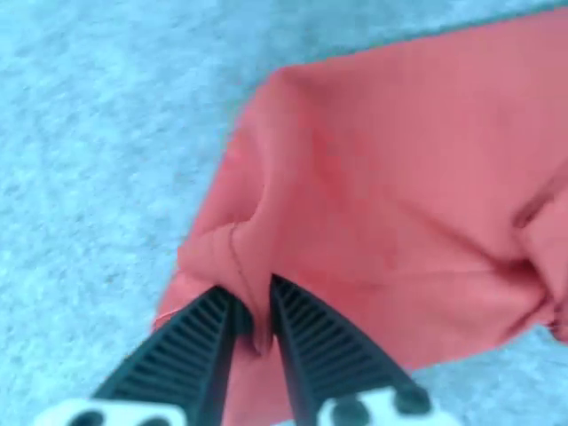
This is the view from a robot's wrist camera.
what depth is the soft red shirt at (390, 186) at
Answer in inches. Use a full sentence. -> From where the picture was taken, the soft red shirt at (390, 186) is about 6.8 inches away.
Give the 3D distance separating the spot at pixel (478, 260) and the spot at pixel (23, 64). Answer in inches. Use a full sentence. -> The Euclidean distance from the spot at pixel (478, 260) to the spot at pixel (23, 64) measures 9.2 inches.
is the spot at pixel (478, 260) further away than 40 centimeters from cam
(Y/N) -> N
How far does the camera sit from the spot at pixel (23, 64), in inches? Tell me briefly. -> The depth of the spot at pixel (23, 64) is 7.7 inches.
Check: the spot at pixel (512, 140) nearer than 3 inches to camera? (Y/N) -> N
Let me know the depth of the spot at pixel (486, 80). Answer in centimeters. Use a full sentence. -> The spot at pixel (486, 80) lies at roughly 16.8 centimeters from the camera.
